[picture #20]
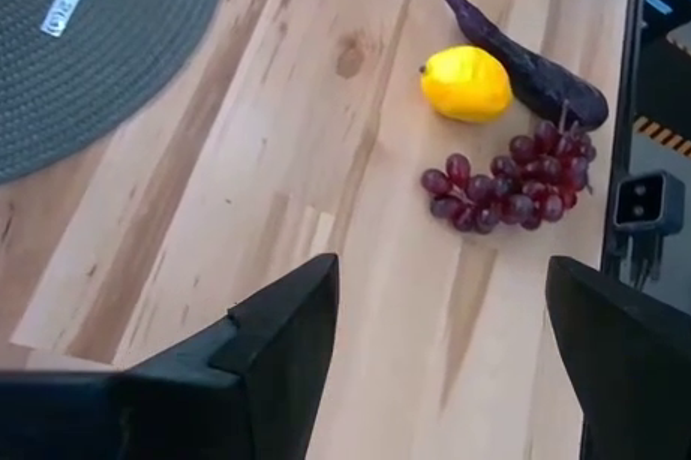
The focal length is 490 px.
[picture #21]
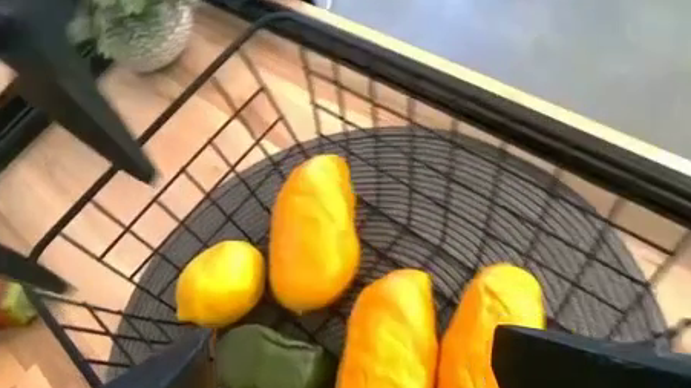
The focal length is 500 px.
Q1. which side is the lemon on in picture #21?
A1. Left

